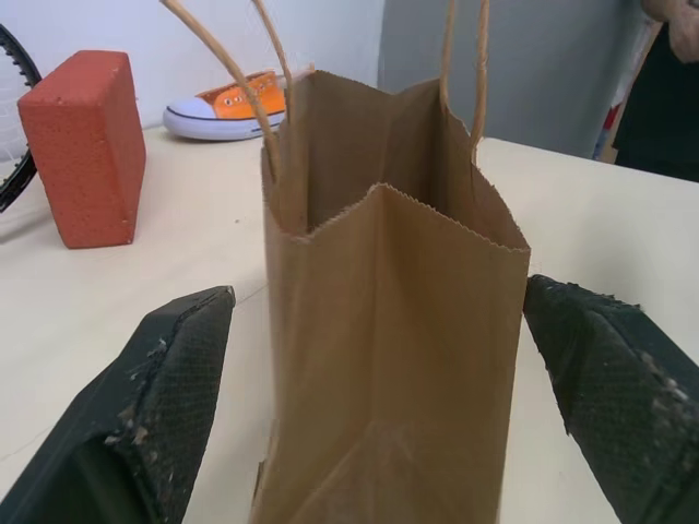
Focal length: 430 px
Camera-wise, the spot at pixel (565, 319) or the spot at pixel (354, 476), which is closer? Format: JSON
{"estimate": "spot at pixel (565, 319)"}
Estimate the distance that separates the spot at pixel (111, 384) and the spot at pixel (495, 350). Give it in millimeters. Format: JSON
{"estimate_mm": 81}
How far is the spot at pixel (200, 340) from me, looking through this camera, in millimeters? Format: JSON
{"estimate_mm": 78}
Does the spot at pixel (495, 350) fall at a range of less than 60 millimetres from the camera? Format: JSON
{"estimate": false}
Estimate the camera's range to the spot at pixel (634, 340). Give it in millimeters. Format: JSON
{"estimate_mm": 67}
Compute the depth of the spot at pixel (601, 432) in camera coordinates. Give it in millimeters. Format: JSON
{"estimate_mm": 71}
Roughly how far is the spot at pixel (601, 432) from the spot at pixel (200, 340) in the actual scene, in millimeters? Format: JSON
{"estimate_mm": 71}
